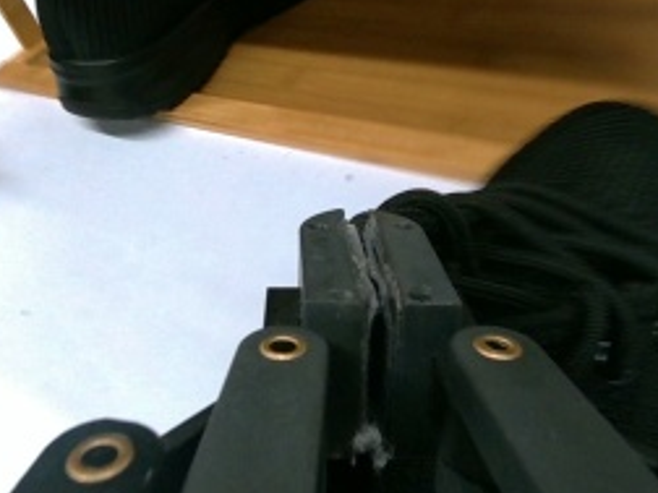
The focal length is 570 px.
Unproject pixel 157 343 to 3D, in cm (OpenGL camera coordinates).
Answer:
(-7.4, -4.2, -24.4)

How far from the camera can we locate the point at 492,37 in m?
0.329

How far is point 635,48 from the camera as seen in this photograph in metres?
0.299

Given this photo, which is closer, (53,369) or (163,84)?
(53,369)

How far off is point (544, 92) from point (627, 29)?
70mm

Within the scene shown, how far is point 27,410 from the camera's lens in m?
0.234

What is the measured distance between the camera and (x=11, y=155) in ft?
1.162

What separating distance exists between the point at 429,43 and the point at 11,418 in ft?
0.961

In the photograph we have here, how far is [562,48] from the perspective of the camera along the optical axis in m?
0.311

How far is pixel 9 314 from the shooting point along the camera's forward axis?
27.0 cm

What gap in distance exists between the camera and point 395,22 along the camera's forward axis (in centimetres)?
36.0

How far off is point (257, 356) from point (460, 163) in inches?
8.46

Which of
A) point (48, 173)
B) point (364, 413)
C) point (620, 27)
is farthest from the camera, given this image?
point (48, 173)

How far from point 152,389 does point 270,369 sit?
18.0 cm

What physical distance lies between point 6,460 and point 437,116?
250 millimetres

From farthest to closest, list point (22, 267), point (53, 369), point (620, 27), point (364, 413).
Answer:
point (620, 27) → point (22, 267) → point (53, 369) → point (364, 413)

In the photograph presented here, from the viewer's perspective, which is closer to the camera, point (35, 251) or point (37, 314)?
point (37, 314)

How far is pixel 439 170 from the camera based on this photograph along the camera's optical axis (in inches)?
10.71

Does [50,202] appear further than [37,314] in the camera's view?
Yes

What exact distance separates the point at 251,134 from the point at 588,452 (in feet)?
0.916

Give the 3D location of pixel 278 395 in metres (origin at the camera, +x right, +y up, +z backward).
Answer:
(-0.006, -0.017, -0.064)

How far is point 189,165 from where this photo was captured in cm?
31.4

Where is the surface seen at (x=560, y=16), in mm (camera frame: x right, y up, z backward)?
(134, 134, -329)
